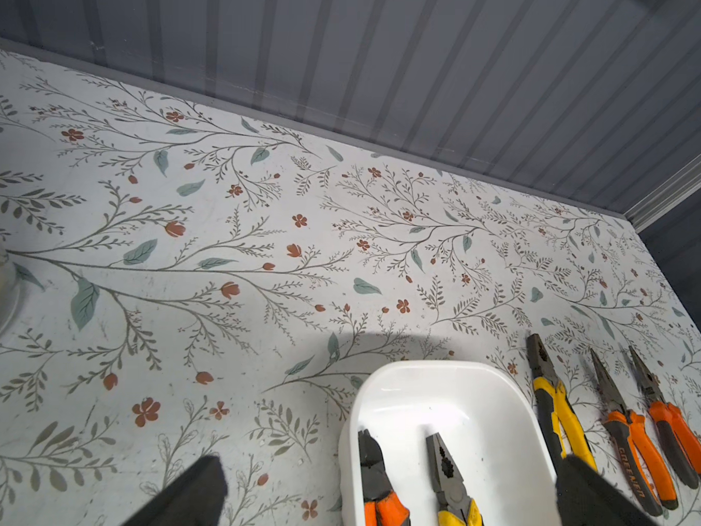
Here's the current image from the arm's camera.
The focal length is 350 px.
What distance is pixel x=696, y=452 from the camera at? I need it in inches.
Around 14.5 in.
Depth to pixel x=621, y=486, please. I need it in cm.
Around 33.5 cm.
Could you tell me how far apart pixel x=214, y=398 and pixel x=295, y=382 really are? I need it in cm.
Around 6.0 cm.
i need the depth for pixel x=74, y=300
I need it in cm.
Around 27.9 cm.
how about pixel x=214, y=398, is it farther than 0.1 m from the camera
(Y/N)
Y.
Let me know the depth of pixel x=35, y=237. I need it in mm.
Around 295 mm.
